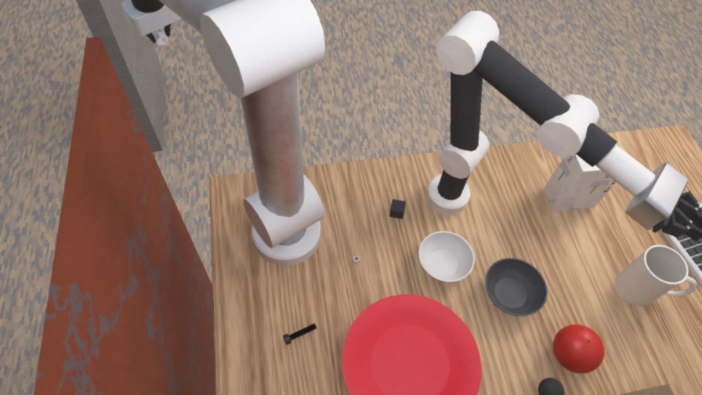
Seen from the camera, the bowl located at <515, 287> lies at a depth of 100.8 cm.
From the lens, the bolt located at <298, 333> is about 92.8 cm away.
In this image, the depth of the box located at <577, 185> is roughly 102.7 cm.
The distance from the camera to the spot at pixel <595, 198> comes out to 108.7 cm.
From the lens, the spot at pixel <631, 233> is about 109.2 cm away.
